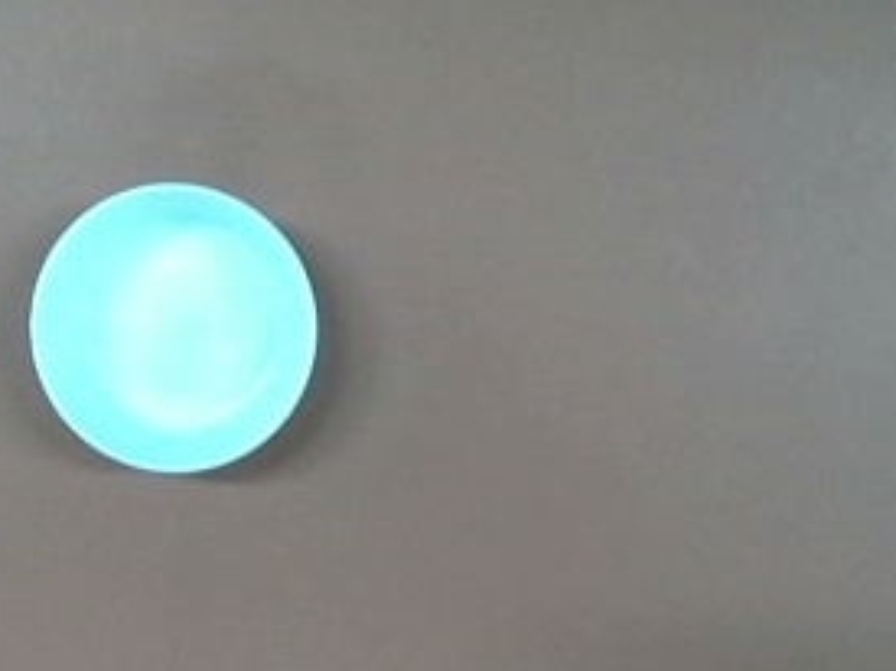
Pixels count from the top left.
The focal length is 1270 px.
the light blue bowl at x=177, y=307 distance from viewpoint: 56.2 cm
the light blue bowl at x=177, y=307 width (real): 12.1 cm
